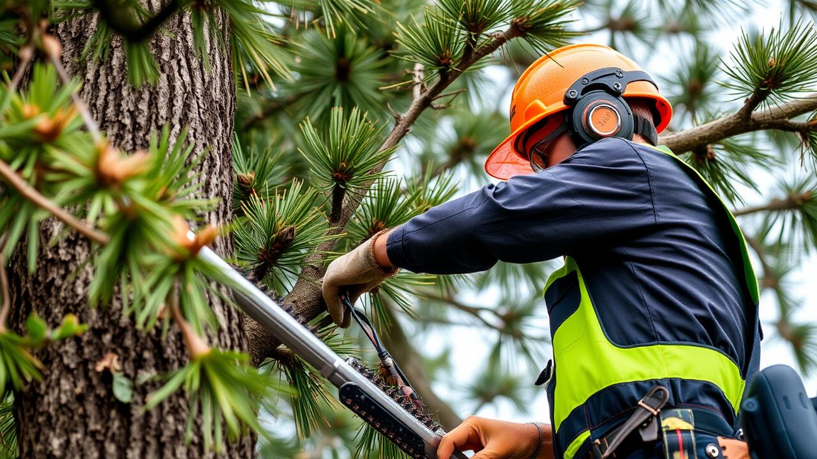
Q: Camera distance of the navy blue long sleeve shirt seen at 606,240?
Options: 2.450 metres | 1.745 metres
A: 1.745 metres
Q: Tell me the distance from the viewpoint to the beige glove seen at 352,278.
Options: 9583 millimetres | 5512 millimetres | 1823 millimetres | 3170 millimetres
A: 1823 millimetres
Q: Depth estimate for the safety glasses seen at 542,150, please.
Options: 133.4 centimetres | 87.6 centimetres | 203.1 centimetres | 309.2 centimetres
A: 203.1 centimetres
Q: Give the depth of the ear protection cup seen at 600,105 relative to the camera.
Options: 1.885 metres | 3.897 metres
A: 1.885 metres
